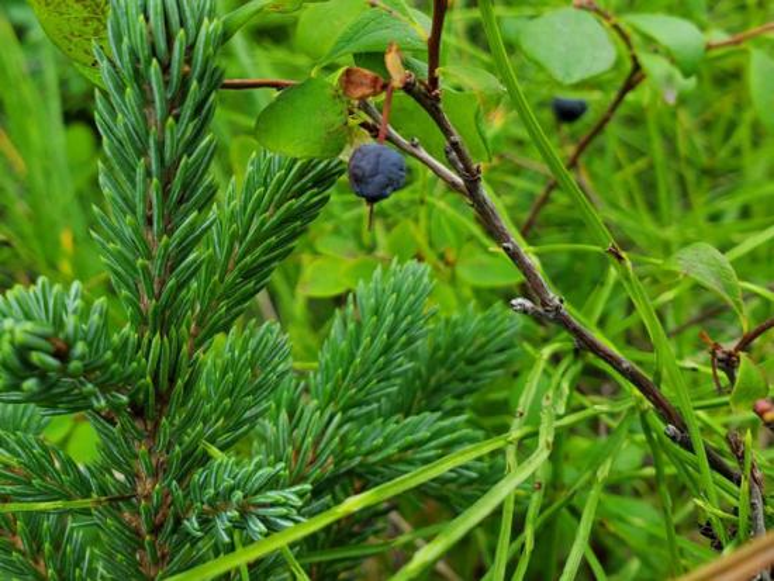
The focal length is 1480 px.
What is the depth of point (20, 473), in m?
0.22
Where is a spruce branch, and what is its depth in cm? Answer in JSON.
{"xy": [256, 235], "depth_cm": 23.0}
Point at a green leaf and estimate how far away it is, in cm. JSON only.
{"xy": [569, 45], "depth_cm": 31.4}
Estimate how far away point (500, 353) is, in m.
0.28
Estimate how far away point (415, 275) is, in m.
0.26
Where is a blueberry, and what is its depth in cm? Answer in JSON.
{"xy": [376, 172], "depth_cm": 22.0}
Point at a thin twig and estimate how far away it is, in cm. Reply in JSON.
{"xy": [527, 263], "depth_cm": 22.7}
